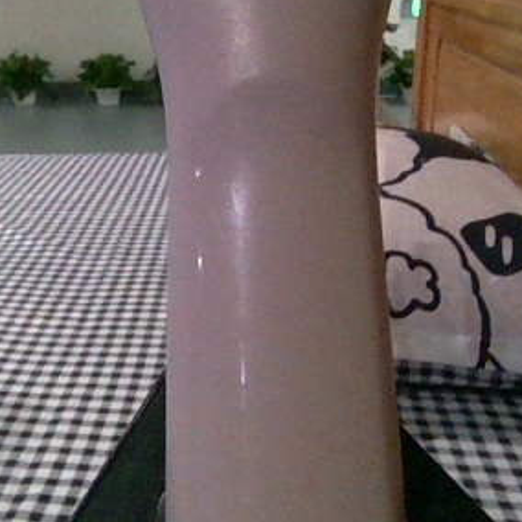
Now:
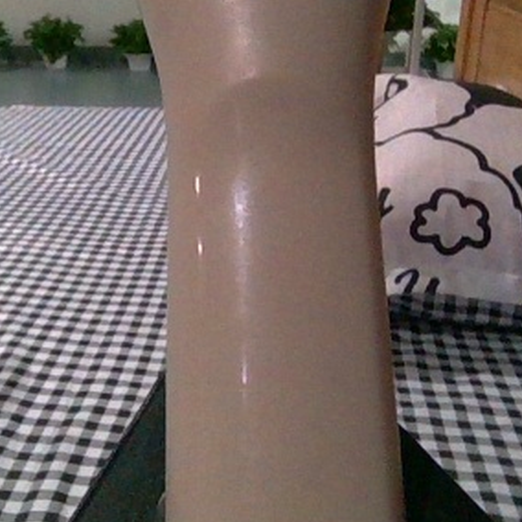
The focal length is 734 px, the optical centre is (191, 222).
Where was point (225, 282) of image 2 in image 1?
moved
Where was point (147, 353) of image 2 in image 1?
[97, 430]
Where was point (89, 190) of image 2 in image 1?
[45, 247]
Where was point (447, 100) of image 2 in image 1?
[396, 153]
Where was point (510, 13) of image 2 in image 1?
[460, 55]
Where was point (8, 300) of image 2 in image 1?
out of view
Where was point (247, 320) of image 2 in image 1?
moved
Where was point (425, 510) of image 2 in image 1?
on the gripper
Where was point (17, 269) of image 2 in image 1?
out of view
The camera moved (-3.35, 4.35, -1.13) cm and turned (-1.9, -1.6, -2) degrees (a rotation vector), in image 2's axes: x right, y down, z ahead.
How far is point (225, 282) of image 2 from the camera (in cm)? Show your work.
Match in image 1: it moved, so can't triangulate
Depth ≈ 7.6 cm
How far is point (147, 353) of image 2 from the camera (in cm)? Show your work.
Match in image 1: (97, 430)
Lens distortion: small
Corrected for the turn = (97, 430) rotated by (1.9, 1.6, 2) degrees = (112, 400)
Shift in y = 400 - 353 = 47 px
Pixels from centre = 400 - 222 = 178 px
Depth = (focal length · move down - pixels from centre · move ahead) / shift = (734 · 4.35 - 178 · (-1.13)) / 47 = (3192.9 - (-201.14)) / 47 = 3394.04 / 47 = 72.2 cm
